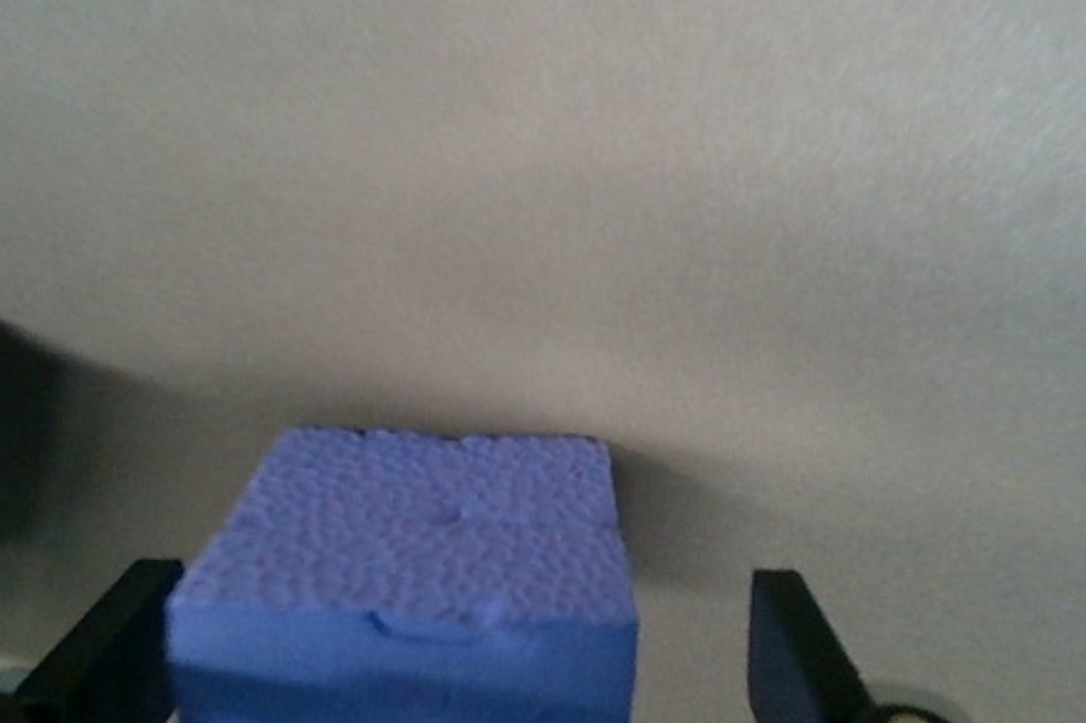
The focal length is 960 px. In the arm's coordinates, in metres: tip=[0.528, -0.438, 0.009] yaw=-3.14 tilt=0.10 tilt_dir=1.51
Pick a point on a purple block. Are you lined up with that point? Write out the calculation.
Purple block: pixel (404, 645)
Where the gripper would land: (469, 618)
Error right in the image ≈ -0.003 m
Error up in the image ≈ 0.025 m (as if seen from straight overhead; perspective puts the point's pixel below the landing spot)
Image right, in the arm's axes = (cos(yaw), sin(yaw)) = (cos(-3.14), sin(-3.14)) = (-1.000, -0.002)
Image up, in the arm's axes = (-sin(yaw), cos(yaw)) = (0.002, -1.000)
Move = error right × image right + error up × image up = -0.003 × (-1.000, -0.002) + 0.025 × (0.002, -1.000) = (0.003, -0.025) m
Goal = tip + move = (0.528, -0.438) + (0.003, -0.025) = (0.531, -0.463) m
Distance to move = √(0.003² + (-0.025)²) = 0.025 m
Lined up (within 0.02 m)? 0.025 ≥ 0.02, so no
